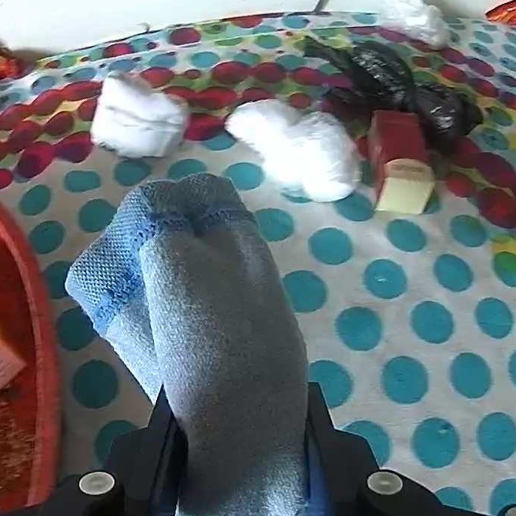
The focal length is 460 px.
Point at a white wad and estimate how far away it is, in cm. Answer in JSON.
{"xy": [304, 149], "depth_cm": 24.1}
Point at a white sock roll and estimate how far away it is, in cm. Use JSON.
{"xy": [139, 119], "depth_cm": 25.6}
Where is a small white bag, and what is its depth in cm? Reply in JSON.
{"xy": [413, 13], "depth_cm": 34.7}
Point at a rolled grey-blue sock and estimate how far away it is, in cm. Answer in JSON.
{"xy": [199, 318], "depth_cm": 10.6}
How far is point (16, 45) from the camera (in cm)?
35.8
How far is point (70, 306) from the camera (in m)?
0.24
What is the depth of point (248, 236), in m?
0.12
